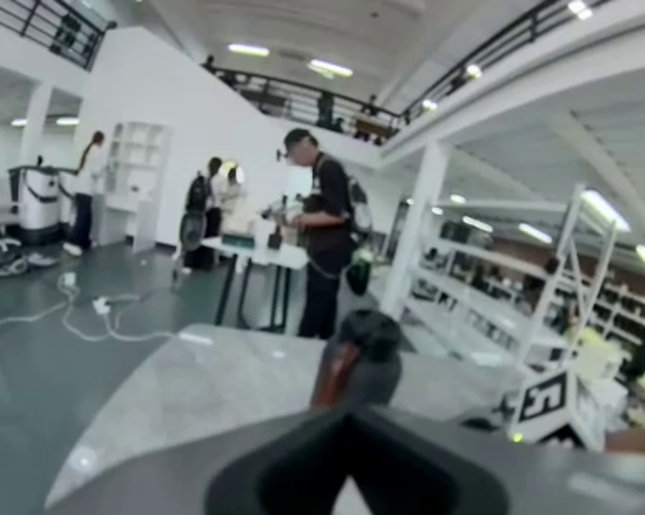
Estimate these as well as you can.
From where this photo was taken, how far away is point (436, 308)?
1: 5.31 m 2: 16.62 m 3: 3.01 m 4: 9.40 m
3
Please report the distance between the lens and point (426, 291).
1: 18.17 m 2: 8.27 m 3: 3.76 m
3
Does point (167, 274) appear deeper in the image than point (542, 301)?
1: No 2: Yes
2
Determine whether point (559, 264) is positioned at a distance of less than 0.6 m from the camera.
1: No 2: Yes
1
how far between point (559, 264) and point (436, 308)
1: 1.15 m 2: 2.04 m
2
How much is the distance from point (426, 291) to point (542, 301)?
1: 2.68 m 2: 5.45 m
1
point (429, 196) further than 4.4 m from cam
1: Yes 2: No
2
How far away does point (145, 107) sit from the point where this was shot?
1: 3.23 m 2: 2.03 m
1
